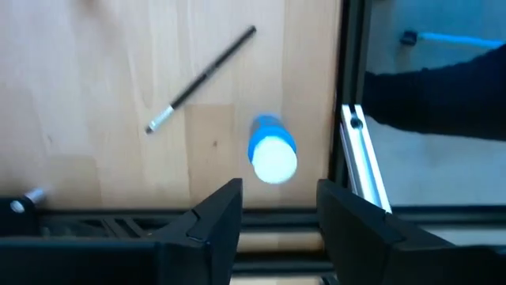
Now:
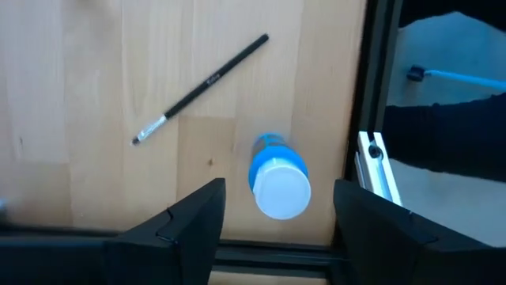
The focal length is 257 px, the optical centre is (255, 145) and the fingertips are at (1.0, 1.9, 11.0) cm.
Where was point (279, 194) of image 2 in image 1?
[272, 164]
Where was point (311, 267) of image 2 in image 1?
[306, 224]
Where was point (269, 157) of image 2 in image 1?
[264, 136]
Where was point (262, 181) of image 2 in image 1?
[259, 157]
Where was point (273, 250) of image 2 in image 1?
[275, 213]
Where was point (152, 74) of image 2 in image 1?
[157, 70]
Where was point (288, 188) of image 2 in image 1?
[281, 161]
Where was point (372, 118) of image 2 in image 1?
[353, 93]
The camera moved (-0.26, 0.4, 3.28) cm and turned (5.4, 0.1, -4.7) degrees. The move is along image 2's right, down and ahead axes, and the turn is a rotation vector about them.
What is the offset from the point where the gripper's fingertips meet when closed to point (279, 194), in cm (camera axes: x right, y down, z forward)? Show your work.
Match in image 1: (272, 164)
Lens distortion: small
With the camera's turn undone = (272, 164) rotated by (-5.4, -0.1, 4.7) degrees = (269, 190)
Parallax in x = 269 - 279 = -10 px
Pixels from centre = 269 - 255 = 14 px
Depth = (focal length * move right - pixels from centre * move ahead) / parallax = (257 * (-0.26) - 14 * 3.28) / (-10) = (-66.82 - 45.92) / (-10) = -112.74 / (-10) = 11.3 cm
Right of the camera = (x - centre x) * depth / focal length = (279 - 255) * 11.3 / 257 = 1.1 cm
Down from the camera = (y - centre y) * depth / focal length = (194 - 145) * 11.3 / 257 = 2.2 cm
Offset = (right, down, depth) - fingertips = (1.1, 2.2, 11.3) - (1.0, 1.9, 11.0) = (0.1, 0.3, 0.3) cm
Between the fingers? yes
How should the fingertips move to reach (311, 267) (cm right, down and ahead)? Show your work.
Match in image 1: (306, 224)
Lens distortion: small, but the shift is too small to rely on once the turn is undone
Depth ≈ 21.7 cm
Right of the camera ≈ 4.8 cm
Down from the camera ≈ 10.5 cm
Offset = (right, down, depth) - fingertips = (4.8, 10.5, 21.7) - (1.0, 1.9, 11.0) = (3.8, 8.6, 10.7) cm
Between the fingers? no
